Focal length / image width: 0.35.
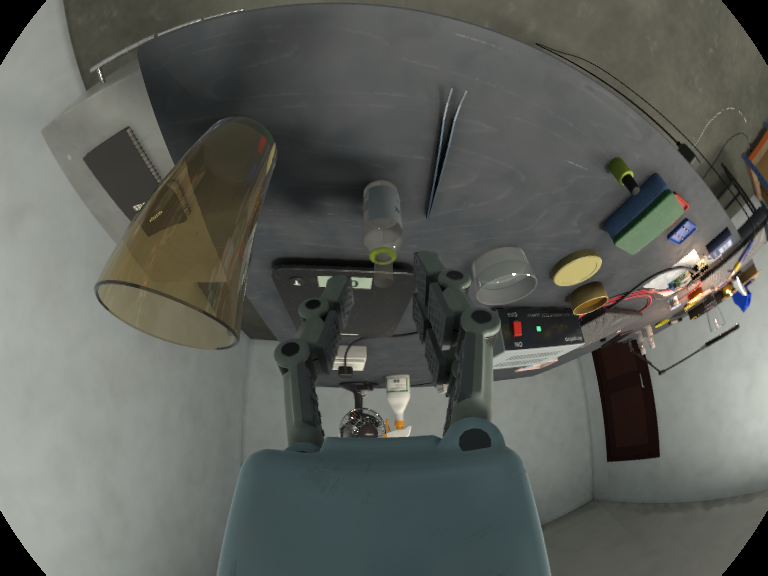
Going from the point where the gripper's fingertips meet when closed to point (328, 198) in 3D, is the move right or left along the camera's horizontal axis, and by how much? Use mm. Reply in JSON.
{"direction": "left", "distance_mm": 46}

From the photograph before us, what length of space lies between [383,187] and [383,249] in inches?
2.16

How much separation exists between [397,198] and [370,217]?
31 mm

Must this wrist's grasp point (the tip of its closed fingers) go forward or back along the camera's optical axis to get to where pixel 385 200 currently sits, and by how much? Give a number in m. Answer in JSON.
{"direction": "forward", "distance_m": 0.037}

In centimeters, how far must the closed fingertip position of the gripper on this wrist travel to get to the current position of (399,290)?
17.4

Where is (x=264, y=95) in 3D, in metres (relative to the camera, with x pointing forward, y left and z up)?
(0.126, 0.075, 0.121)

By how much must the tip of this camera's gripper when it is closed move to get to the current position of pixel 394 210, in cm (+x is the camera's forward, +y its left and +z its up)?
(3.6, -0.8, 5.9)

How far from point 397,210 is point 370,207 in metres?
0.02

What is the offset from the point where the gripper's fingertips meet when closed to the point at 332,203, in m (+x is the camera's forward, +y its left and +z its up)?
(0.071, 0.043, 0.076)

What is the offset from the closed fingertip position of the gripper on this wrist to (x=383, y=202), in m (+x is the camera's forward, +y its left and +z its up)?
(0.036, 0.000, 0.064)

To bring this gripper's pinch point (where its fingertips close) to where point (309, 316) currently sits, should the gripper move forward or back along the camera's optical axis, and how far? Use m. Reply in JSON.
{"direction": "back", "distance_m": 0.028}

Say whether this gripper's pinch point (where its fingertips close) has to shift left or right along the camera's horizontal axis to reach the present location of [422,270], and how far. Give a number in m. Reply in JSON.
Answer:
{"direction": "right", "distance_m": 0.019}

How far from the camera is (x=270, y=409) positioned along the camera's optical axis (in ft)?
8.40

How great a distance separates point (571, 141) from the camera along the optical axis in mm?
151

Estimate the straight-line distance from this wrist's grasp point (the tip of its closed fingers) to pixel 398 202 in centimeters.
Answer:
8.3

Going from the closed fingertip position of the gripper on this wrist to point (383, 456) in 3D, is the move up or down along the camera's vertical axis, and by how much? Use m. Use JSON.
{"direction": "down", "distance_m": 0.033}

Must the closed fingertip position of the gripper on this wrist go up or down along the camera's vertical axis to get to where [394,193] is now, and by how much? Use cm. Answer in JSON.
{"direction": "up", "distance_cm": 7.5}

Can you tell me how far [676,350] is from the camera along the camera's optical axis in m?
1.63

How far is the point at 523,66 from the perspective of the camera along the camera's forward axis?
10.8 centimetres

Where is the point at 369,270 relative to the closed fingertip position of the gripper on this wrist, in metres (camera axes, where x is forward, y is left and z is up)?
(0.136, 0.015, 0.023)
